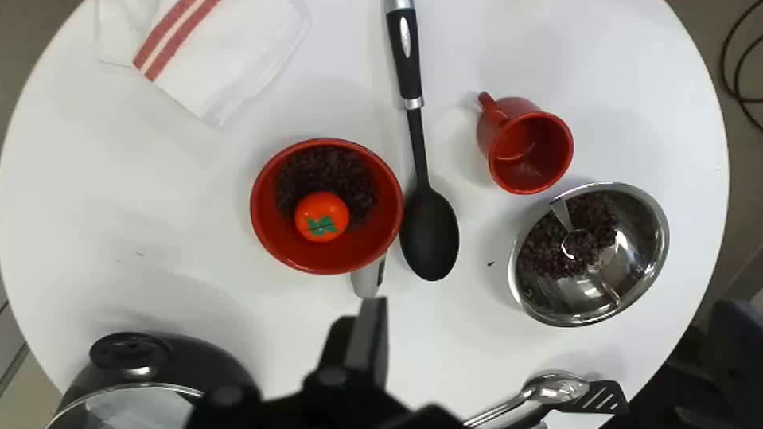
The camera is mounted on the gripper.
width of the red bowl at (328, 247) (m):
0.16
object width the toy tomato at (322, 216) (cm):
6
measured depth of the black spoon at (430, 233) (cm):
69
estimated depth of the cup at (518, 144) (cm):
65
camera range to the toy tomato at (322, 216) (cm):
65
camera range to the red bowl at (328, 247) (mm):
674
